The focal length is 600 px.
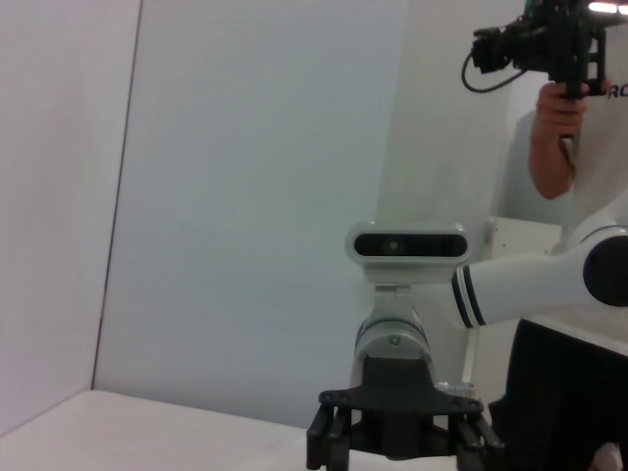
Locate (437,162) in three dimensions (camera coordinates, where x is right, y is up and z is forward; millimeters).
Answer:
(384, 225, 1772)

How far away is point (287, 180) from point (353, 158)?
10.4 cm

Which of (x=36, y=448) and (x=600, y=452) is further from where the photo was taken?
(x=600, y=452)

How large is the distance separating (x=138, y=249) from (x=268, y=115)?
0.933 feet

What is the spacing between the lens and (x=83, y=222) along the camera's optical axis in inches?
32.57

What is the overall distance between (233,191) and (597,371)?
0.677m

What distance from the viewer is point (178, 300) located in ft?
3.015

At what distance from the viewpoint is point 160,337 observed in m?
0.925

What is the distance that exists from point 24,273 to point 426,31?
1.416 metres

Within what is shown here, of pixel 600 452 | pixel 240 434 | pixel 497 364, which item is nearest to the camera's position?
pixel 240 434

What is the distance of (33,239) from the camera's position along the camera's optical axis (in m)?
0.714

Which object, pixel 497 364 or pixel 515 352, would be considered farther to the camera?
pixel 497 364

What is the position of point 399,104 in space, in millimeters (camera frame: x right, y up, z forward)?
(273, 397, 1776)

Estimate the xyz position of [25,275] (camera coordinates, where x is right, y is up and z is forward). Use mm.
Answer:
(-331, -44, 707)

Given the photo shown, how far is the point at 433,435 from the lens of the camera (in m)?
0.409

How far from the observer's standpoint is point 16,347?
2.345 ft

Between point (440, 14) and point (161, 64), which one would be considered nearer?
point (161, 64)

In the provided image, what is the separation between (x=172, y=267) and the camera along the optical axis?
915mm

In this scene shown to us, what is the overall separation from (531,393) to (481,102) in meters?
0.955

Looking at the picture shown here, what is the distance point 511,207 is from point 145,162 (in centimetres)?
173.6

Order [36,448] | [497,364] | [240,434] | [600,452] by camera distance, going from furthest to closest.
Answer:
1. [497,364]
2. [600,452]
3. [240,434]
4. [36,448]

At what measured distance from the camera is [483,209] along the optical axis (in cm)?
177.8

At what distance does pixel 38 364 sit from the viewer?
2.529ft
